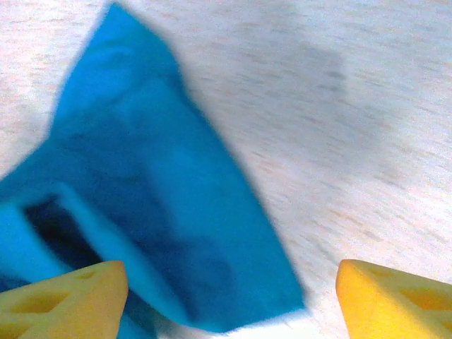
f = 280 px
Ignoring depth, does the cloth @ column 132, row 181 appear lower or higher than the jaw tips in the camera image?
higher
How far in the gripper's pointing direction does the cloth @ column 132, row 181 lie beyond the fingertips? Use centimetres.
11.0
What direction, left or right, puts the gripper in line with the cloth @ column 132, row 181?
left
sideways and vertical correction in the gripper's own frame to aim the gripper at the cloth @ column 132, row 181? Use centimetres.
7.1 left and 2.4 down
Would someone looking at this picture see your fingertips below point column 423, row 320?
no
